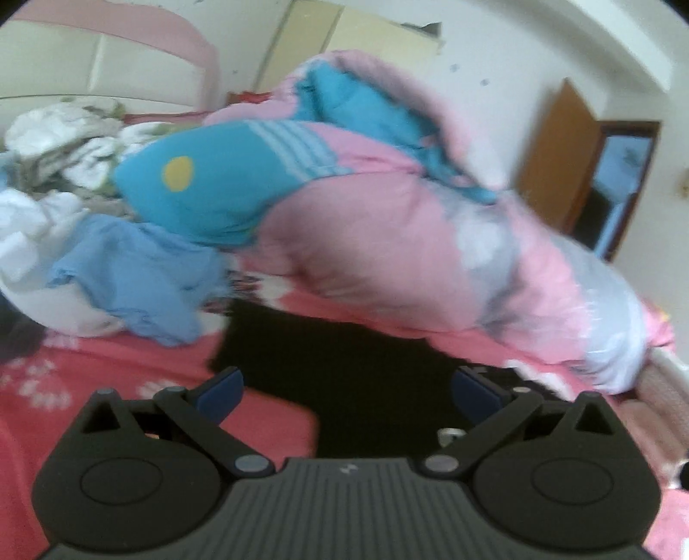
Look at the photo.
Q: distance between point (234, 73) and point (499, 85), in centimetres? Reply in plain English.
The distance from point (234, 73) to point (499, 85) is 207 centimetres.
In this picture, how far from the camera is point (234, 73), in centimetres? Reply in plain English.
Point (234, 73) has a depth from the camera of 143 centimetres.
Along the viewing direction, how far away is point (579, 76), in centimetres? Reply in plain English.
The depth of point (579, 76) is 176 centimetres.
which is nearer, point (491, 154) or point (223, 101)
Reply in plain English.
From the camera's viewpoint, the closer of point (491, 154) and point (223, 101) is point (491, 154).
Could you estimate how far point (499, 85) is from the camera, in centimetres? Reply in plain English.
The picture puts point (499, 85) at a depth of 204 centimetres.
